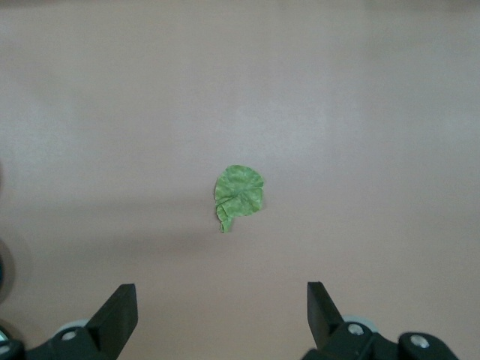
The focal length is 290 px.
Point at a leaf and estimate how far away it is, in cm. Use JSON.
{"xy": [238, 189], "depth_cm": 62.4}
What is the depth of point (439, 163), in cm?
64.1
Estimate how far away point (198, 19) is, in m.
0.603
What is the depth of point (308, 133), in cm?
62.6
